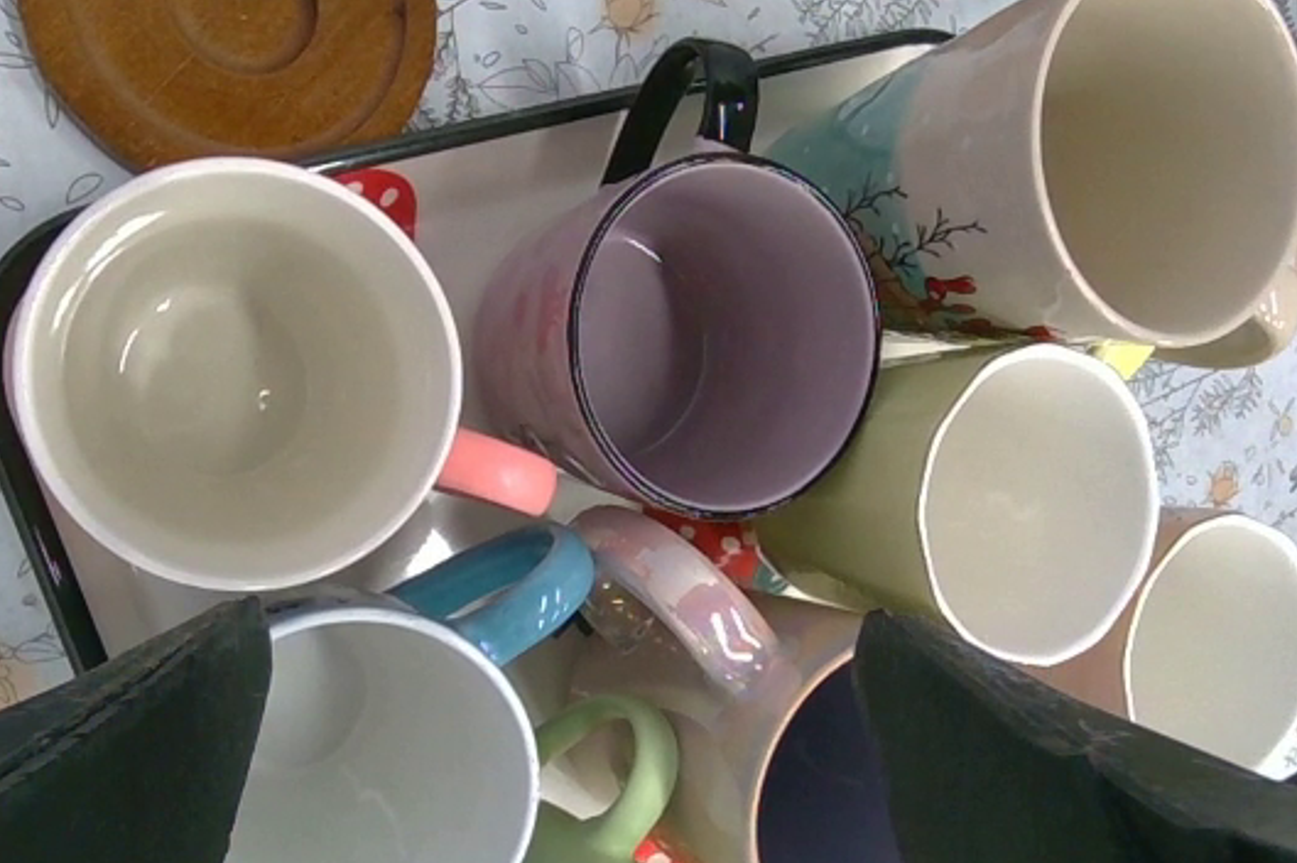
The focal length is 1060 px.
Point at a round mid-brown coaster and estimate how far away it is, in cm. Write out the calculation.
Position in the image: (197, 62)
Edges: (28, 39), (432, 39)
Span in pixels = 432 - 28 = 404 px
Real span: about 10.6 cm
Depth = focal length * real span / span in pixels = 1060 * 10.6 / 404 = 27.8 cm
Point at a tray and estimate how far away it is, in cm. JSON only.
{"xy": [471, 180], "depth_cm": 31.4}
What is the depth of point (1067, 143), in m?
0.291
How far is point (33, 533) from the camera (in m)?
0.274
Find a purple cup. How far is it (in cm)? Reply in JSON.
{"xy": [680, 315], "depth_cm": 34.0}
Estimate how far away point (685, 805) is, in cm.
26.2
